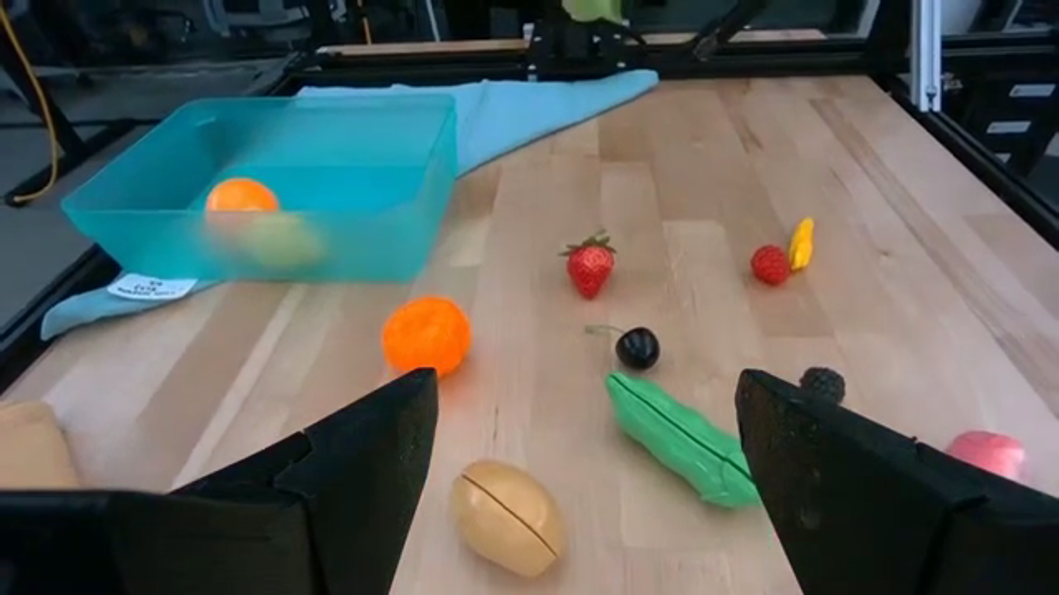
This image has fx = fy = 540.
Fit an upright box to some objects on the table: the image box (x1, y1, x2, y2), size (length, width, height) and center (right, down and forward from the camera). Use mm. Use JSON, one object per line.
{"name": "beige toy food", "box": [450, 459, 566, 577], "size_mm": [50, 33, 38], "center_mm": [-9, 101, 231]}

